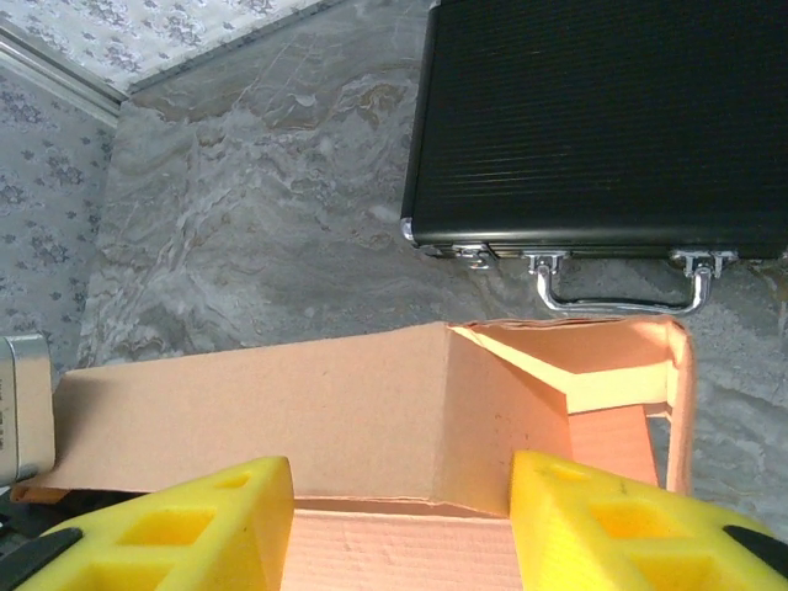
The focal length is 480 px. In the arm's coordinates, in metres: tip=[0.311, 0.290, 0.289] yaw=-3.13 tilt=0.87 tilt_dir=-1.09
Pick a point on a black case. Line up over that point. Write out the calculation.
Black case: pixel (603, 123)
Spot straight below the gripper: (401, 478)
Offset right in the picture ≈ 0.043 m
Offset up in the picture ≈ 0.196 m
Picture right, in the arm's axes = (cos(yaw), sin(yaw)) = (cos(-3.13), sin(-3.13)) = (-1.000, -0.012)
Picture up, in the arm's axes = (-sin(yaw), cos(yaw)) = (0.012, -1.000)
Move = offset right × picture right + offset up × picture up = 0.043 × (-1.000, -0.012) + 0.196 × (0.012, -1.000) = (-0.041, -0.197) m
New position = tip + move = (0.311, 0.290) + (-0.041, -0.197) = (0.270, 0.093) m
Distance to move = √((-0.041)² + (-0.197)²) = 0.201 m
Already lined up (within 0.02 m)? 0.201 ≥ 0.02, so no
